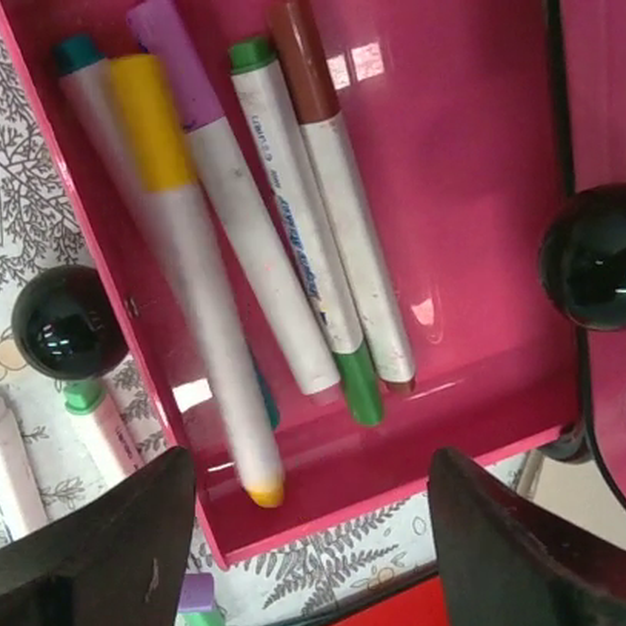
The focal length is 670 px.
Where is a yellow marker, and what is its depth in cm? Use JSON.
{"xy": [137, 83], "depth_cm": 15.1}
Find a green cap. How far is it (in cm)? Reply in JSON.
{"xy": [251, 53], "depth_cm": 16.6}
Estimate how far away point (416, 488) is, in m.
0.216
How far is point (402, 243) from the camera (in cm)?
21.1
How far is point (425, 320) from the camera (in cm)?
22.5
